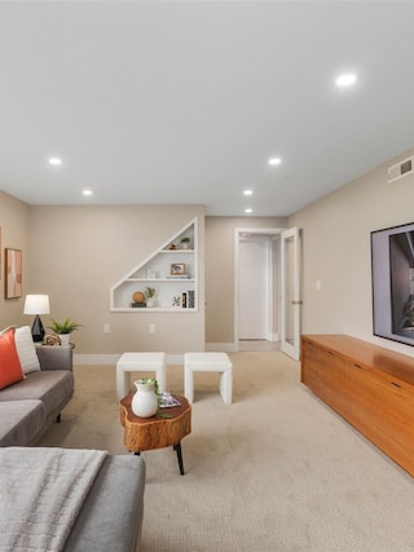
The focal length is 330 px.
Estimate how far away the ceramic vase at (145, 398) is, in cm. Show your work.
Edges: (145, 379), (145, 418)
True span ≈ 25.9 cm
Apparent span = 418 - 379 = 39 px
Distance from the camera = focal length * true span / apparent span = 330 * 25.9 / 39 = 219.2 cm
